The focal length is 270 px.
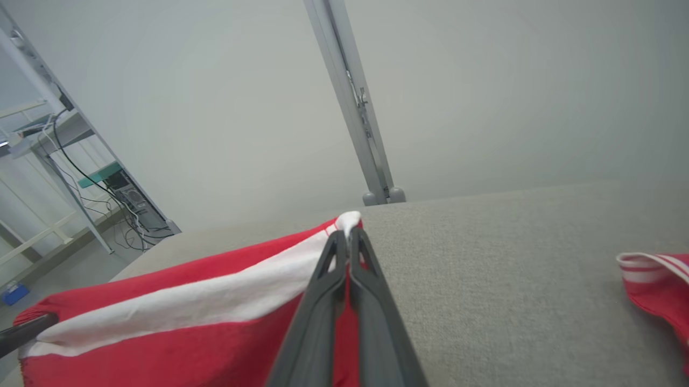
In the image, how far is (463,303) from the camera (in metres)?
0.228

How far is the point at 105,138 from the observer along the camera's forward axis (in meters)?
0.967

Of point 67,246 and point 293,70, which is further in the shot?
point 67,246

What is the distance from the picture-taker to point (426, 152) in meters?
0.629

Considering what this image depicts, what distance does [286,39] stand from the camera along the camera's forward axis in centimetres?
57.4

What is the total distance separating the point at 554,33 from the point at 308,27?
1.488 ft

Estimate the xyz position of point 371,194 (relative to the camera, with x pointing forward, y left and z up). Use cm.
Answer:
(74.5, -8.1, 5.5)

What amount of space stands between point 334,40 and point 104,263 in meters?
2.059

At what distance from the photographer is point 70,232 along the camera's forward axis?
2.057m

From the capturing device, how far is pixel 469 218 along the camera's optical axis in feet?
1.081

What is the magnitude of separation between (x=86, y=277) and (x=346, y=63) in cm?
207.8

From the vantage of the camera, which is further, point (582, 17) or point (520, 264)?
point (582, 17)

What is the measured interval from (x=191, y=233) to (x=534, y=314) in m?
0.652

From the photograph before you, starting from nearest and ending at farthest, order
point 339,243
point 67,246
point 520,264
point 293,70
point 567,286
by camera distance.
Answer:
point 339,243, point 567,286, point 520,264, point 293,70, point 67,246

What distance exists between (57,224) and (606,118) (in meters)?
3.105

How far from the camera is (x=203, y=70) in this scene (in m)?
0.685

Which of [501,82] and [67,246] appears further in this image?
[67,246]

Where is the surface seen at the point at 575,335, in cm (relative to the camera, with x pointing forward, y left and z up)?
(17.8, -16.4, -8.5)

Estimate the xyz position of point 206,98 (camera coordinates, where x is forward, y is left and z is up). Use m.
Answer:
(0.731, 0.377, 0.324)

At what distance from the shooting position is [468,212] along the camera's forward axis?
34.2 cm

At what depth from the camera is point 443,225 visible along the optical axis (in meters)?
0.333

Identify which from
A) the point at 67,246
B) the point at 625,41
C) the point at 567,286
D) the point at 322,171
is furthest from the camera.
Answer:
the point at 67,246

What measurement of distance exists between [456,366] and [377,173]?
22.34 inches
